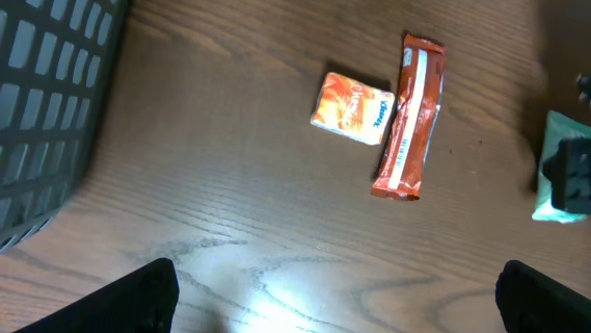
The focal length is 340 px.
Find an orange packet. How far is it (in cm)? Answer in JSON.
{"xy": [398, 181], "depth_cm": 34.8}
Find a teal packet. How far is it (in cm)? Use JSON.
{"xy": [564, 128], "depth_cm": 37.7}
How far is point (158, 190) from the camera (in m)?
0.342
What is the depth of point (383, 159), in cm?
35.4
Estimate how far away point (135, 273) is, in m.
0.083
